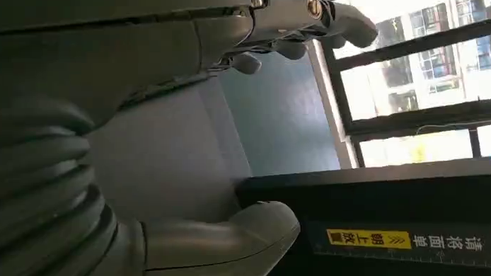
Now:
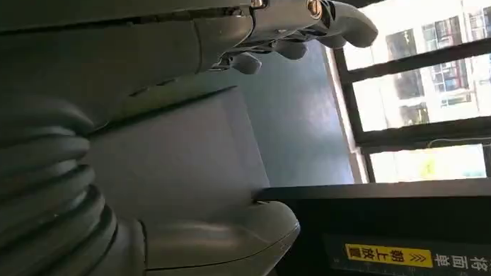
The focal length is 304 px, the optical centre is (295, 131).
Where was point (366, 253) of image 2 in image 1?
[347, 237]
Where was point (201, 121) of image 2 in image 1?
[181, 112]
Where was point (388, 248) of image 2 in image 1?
[368, 231]
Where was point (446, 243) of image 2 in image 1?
[423, 225]
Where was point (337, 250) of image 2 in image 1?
[319, 236]
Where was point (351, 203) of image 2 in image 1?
[332, 189]
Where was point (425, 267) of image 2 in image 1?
[404, 249]
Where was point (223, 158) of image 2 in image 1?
[205, 149]
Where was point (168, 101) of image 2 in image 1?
[144, 93]
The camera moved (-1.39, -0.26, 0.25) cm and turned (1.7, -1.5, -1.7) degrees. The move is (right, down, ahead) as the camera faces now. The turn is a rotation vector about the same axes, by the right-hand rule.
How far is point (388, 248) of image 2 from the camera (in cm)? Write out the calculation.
Same point in image 1: (368, 231)
Lens distortion: small
Without the rotation = (368, 231) rotated by (-1.7, 1.5, 1.7) degrees = (374, 244)
Shift in x = 374 − 388 = -14 px
Pixels from centre = 374 − 295 = 79 px
Depth = (focal length × move right − pixels from centre × move ahead) / shift = (304 × (-1.39) − 79 × 0.25) / (-14) = (-422.56 − 19.75) / (-14) = -442.31 / (-14) = 31.6 cm
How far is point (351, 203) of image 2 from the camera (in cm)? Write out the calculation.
Same point in image 1: (332, 189)
Lens distortion: small
Without the rotation = (332, 189) rotated by (-1.7, 1.5, 1.7) degrees = (338, 200)
Shift in x = 338 − 351 = -13 px
Pixels from centre = 338 − 295 = 43 px
Depth = (focal length × move right − pixels from centre × move ahead) / shift = (304 × (-1.39) − 43 × 0.25) / (-13) = (-422.56 − 10.75) / (-13) = -433.31 / (-13) = 33.3 cm
